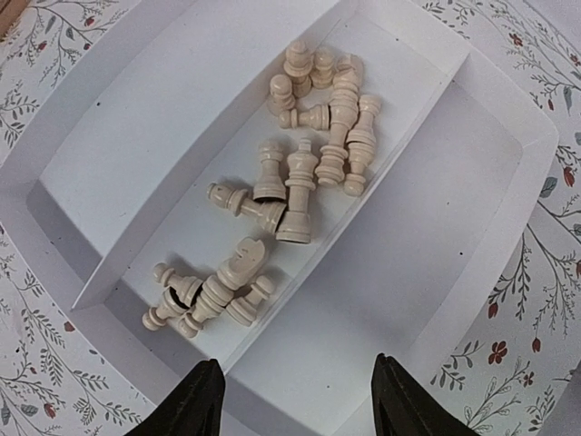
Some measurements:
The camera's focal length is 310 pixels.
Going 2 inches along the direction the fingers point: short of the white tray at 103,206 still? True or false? True.
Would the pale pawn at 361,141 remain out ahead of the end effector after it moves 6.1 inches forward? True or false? False.
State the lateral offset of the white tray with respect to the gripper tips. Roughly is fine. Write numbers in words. Five inches to the left.
